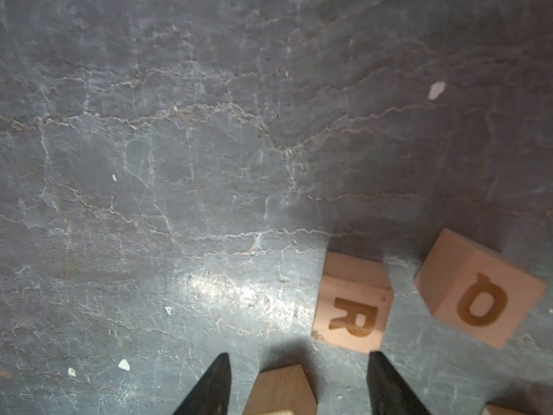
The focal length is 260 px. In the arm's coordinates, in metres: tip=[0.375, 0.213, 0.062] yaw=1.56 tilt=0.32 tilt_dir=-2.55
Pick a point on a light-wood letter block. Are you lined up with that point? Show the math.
Light-wood letter block: pixel (478, 293)
Where the gripper would land: (307, 335)
Error right in the image ≈ 0.066 m
Error up in the image ≈ 0.026 m
Image right, in the arm's axes = (cos(yaw), sin(yaw)) = (cos(1.56), sin(1.56)) = (0.011, 1.000)
Image up, in the arm's axes = (-sin(yaw), cos(yaw)) = (-1.000, 0.011)
Move = error right · image right + error up · image up = 0.066 · (0.011, 1.000) + 0.026 · (-1.000, 0.011) = (-0.025, 0.066) m
New position = tip + move = (0.375, 0.213) + (-0.025, 0.066) = (0.350, 0.279) m
Distance to move = √((-0.025)² + 0.066²) = 0.071 m
Lined up (within 0.02 m)? 0.071 ≥ 0.02, so no
